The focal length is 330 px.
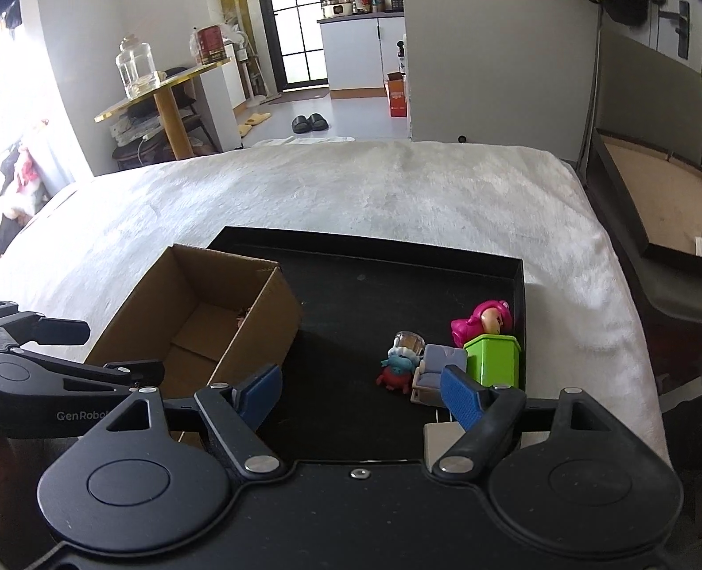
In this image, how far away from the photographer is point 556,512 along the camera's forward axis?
0.121 feet

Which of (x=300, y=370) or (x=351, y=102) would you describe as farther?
(x=351, y=102)

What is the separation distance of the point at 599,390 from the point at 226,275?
37.6 centimetres

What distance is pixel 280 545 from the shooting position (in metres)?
0.036

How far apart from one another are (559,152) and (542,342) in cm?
147.1

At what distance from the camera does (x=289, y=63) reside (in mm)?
2585

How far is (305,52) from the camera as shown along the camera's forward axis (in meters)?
2.484

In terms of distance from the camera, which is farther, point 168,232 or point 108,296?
point 168,232

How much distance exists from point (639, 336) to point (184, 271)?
0.510 metres

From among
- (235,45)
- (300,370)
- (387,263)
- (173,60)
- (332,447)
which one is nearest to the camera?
(332,447)

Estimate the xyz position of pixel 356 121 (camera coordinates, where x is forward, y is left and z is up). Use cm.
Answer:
(194.6, -3.2, 105.3)

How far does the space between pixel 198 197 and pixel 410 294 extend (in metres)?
0.489

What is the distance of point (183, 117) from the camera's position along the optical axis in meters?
1.332

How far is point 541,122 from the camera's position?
1206 millimetres

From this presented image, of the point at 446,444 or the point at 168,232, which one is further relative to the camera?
the point at 168,232

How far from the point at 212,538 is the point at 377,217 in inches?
17.97

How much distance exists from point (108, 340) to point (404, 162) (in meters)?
0.541

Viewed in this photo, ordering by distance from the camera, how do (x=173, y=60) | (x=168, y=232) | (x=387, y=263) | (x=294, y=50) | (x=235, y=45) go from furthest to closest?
(x=294, y=50) > (x=235, y=45) > (x=173, y=60) > (x=168, y=232) > (x=387, y=263)

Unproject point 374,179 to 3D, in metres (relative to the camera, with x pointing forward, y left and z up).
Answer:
(0.546, -0.040, 0.180)

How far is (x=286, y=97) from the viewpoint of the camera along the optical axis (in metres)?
2.649

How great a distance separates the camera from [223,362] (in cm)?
21.5

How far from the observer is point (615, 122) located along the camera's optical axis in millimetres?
472

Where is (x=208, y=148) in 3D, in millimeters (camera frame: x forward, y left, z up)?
(1575, 777, 747)
